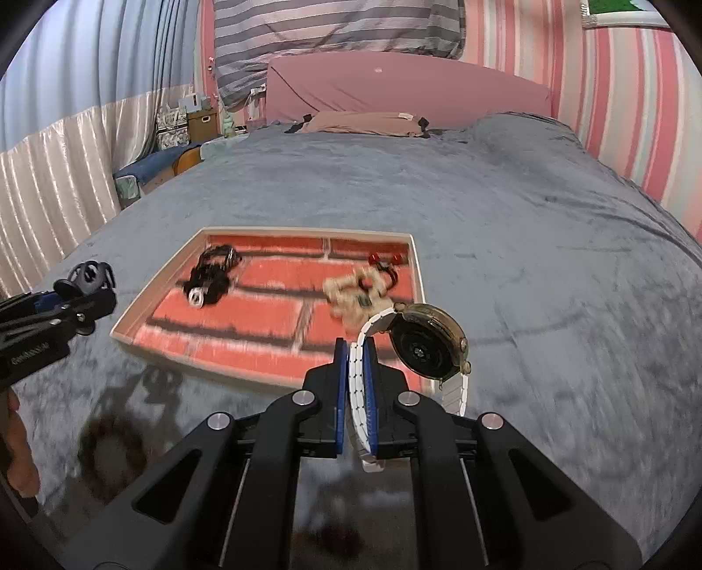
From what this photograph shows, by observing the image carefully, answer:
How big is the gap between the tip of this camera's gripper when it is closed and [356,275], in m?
0.184

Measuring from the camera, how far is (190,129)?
155.1 cm

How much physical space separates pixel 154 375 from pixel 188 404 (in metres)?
0.059

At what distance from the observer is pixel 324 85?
1437 millimetres

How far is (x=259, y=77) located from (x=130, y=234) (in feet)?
5.548

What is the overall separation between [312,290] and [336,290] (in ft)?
0.153

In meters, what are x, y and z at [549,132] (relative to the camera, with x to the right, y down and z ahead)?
(1.082, -0.799, 1.023)

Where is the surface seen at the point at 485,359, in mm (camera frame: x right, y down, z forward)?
(136, 81, 241)

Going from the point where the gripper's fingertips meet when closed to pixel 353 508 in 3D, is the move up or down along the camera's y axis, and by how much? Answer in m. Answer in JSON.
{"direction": "down", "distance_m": 0.123}

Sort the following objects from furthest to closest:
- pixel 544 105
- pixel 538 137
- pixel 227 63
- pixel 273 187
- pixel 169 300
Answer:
pixel 227 63 > pixel 544 105 > pixel 538 137 > pixel 273 187 > pixel 169 300

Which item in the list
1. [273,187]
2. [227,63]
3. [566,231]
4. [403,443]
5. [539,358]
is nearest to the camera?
[403,443]

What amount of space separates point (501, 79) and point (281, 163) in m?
1.587

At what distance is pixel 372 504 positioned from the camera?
141 mm

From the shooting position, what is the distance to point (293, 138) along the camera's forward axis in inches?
44.60

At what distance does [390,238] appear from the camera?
37.0 cm

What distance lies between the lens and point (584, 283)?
1.029 feet

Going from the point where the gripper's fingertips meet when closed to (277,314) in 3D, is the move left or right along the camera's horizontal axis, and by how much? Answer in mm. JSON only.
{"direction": "left", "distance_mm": 82}

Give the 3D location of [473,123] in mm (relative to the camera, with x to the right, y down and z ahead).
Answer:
(772, -980, 1380)

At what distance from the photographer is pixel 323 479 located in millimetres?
156

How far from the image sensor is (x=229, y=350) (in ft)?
0.806

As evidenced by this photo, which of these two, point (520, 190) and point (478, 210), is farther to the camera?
point (520, 190)

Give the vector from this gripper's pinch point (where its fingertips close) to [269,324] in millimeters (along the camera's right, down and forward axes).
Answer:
(-88, 12, 148)

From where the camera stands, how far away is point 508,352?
24.5 centimetres

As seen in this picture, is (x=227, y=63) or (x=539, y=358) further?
(x=227, y=63)

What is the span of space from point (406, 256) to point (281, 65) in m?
1.837

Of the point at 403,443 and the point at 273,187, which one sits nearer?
the point at 403,443

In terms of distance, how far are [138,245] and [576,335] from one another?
0.731 meters
